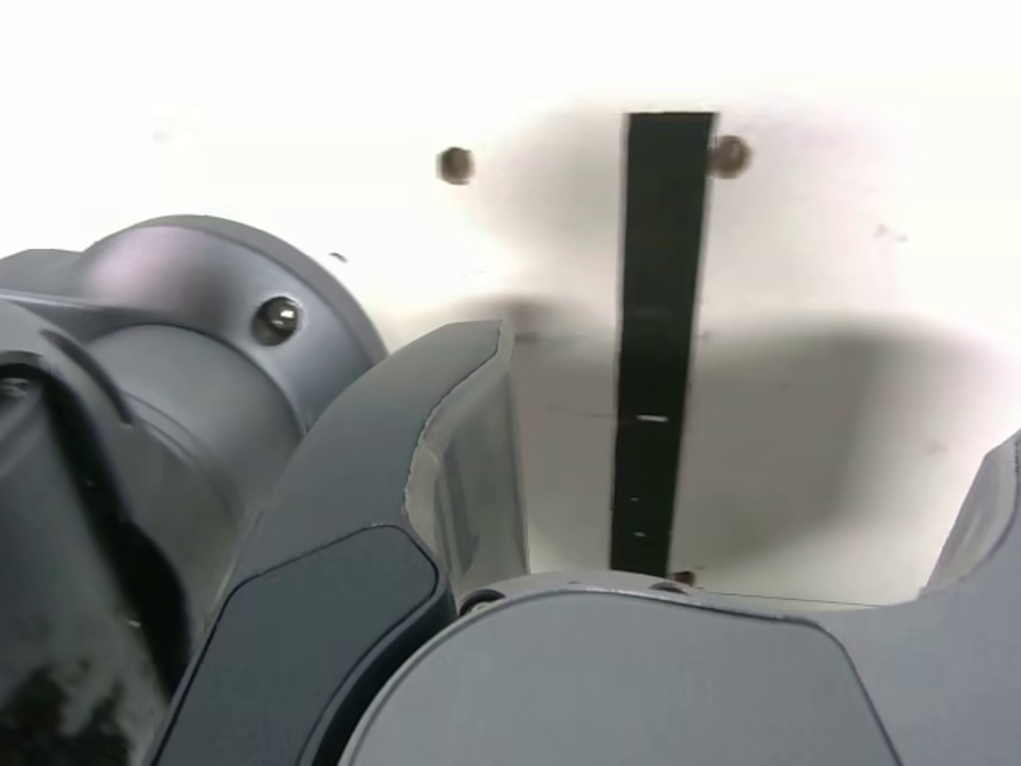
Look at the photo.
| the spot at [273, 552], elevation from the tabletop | 10.5 cm. |
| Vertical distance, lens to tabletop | 15.5 cm. |
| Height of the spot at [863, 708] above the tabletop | 12.1 cm. |
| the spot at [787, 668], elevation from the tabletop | 11.9 cm. |
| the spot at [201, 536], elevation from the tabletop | 6.6 cm. |
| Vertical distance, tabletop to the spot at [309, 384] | 1.9 cm. |
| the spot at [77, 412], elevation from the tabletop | 7.9 cm. |
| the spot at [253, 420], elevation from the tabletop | 3.7 cm. |
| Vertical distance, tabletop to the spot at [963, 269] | 0.0 cm. |
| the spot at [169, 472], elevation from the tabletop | 6.4 cm. |
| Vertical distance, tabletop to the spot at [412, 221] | 0.0 cm. |
